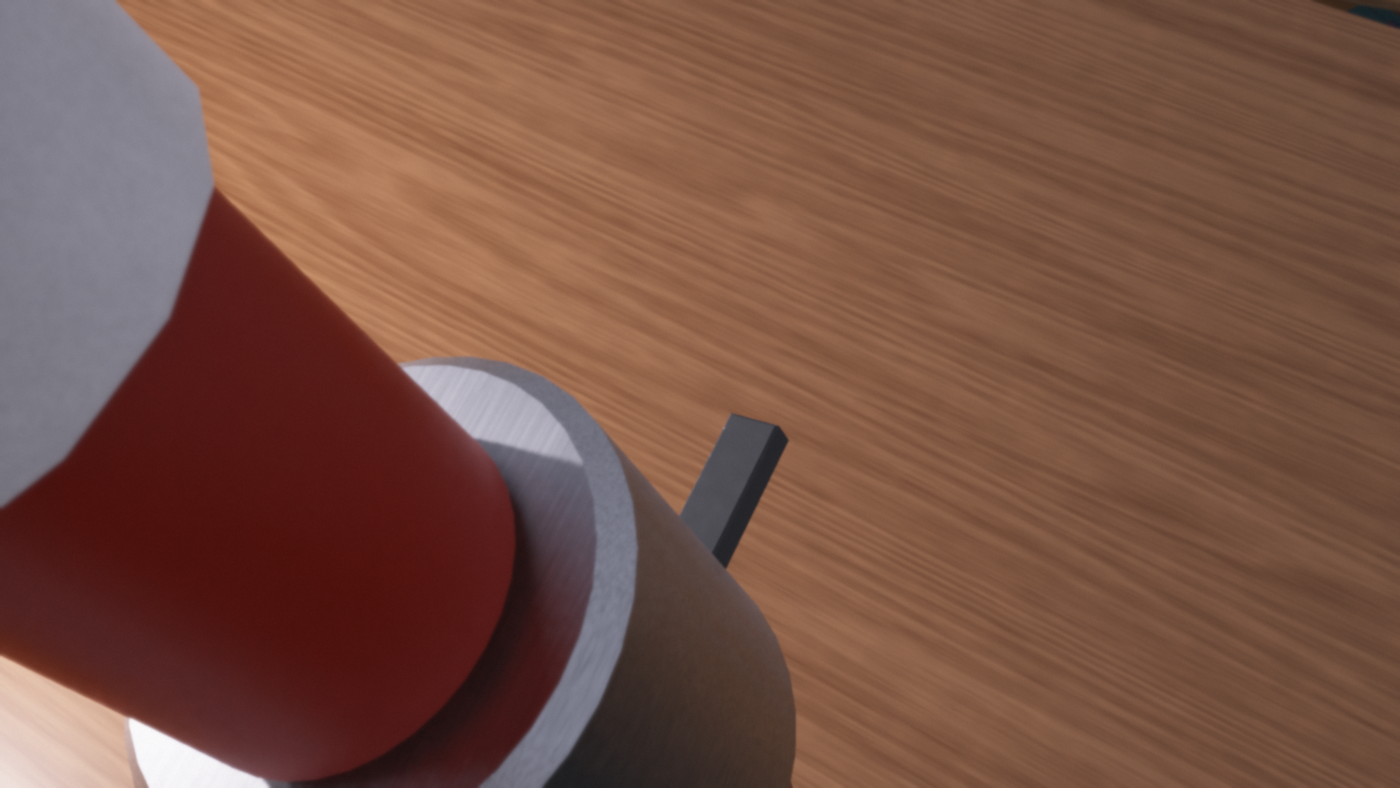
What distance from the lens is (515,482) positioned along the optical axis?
17.5 cm

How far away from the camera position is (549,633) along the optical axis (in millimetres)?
162

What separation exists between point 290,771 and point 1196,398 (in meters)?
0.47

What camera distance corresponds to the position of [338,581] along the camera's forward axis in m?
0.14

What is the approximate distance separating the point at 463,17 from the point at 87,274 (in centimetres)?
64.5

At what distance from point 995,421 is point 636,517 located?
1.334ft

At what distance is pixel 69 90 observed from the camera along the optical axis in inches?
4.10

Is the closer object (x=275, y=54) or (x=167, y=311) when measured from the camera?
(x=167, y=311)

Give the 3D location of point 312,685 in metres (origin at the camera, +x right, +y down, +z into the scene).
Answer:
(-0.038, 0.029, 0.145)

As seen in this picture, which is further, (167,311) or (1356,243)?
(1356,243)

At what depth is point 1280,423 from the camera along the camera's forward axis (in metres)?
0.55

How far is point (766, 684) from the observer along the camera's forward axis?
0.20 meters

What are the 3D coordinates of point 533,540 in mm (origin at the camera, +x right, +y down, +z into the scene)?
(-19, 17, 169)

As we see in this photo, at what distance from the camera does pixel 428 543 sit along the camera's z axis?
15.0 centimetres

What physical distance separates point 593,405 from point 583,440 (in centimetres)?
39.6

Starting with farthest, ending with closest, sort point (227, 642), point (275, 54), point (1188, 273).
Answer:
point (275, 54), point (1188, 273), point (227, 642)

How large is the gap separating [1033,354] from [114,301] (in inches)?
19.79

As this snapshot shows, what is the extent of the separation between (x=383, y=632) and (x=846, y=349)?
0.45 m

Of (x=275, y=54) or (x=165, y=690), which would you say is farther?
(x=275, y=54)

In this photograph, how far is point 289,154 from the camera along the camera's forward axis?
0.66 metres

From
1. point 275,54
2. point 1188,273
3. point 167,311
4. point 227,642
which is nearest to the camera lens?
point 167,311

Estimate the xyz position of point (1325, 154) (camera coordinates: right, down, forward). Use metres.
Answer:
(0.273, -0.104, 0.642)

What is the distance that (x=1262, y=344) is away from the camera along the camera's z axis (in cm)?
57.8
